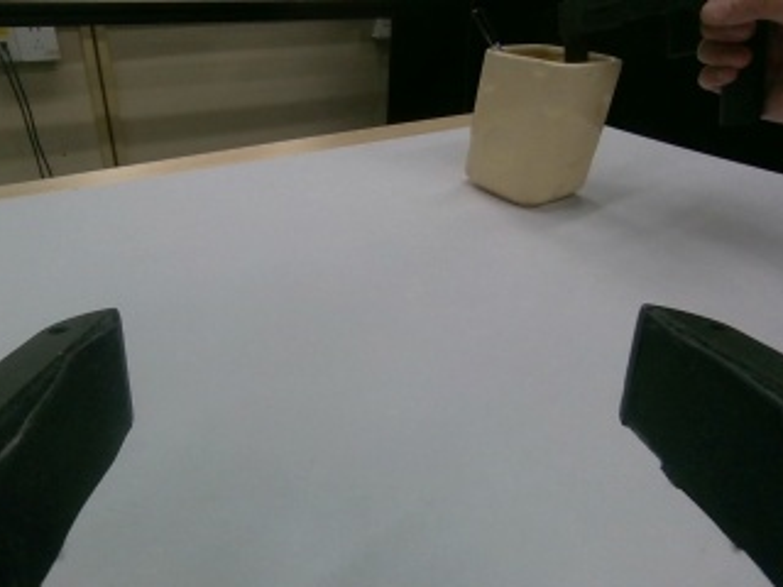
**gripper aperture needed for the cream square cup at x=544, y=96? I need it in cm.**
It measures about 9.5 cm.

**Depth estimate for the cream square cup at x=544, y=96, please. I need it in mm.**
It's 377 mm away.

